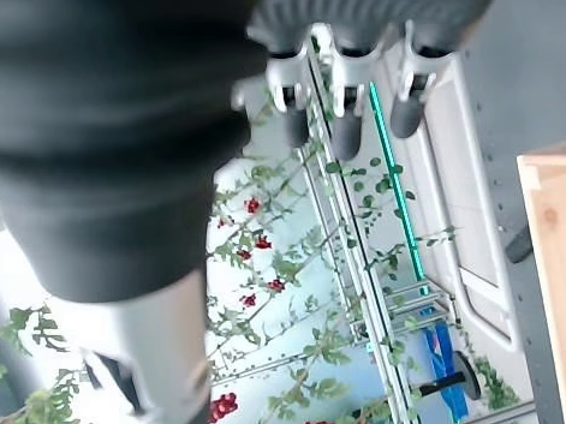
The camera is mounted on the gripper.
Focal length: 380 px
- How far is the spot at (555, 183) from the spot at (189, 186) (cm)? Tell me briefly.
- Roughly 35.9 cm.
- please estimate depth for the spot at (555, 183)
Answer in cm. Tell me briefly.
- Maybe 32.2 cm.
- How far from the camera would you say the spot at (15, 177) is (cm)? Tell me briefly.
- Close to 5.8 cm.
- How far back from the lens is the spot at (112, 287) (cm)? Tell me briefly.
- It's roughly 6.9 cm from the lens.
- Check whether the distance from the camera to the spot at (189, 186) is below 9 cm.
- Yes.
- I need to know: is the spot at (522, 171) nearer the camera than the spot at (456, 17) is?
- No.
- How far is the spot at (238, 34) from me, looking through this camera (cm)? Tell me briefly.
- It's 6.5 cm away.
